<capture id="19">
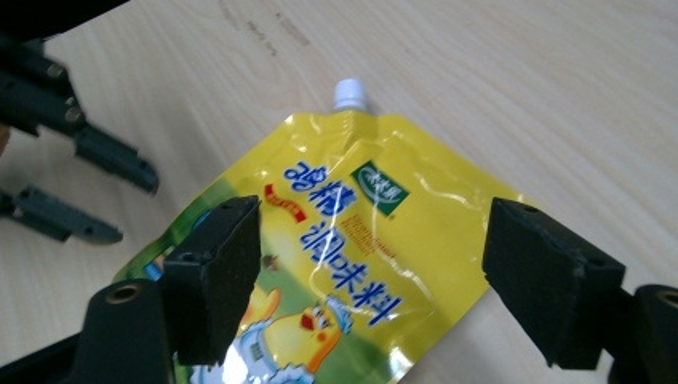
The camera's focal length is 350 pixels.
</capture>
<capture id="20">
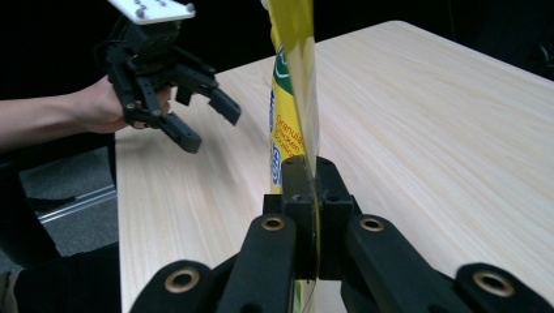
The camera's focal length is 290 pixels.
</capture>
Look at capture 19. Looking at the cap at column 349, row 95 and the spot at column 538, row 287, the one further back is the cap at column 349, row 95.
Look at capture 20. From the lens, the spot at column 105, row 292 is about 0.35 meters away.
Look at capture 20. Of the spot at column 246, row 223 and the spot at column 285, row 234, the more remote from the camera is the spot at column 246, row 223.
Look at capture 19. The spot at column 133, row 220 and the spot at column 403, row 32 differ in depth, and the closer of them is the spot at column 133, row 220.
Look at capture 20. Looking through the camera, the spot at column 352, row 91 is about 0.44 meters away.
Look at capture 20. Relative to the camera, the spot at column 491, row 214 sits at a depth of 0.27 meters.
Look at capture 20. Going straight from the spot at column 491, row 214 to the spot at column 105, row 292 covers 0.44 meters.
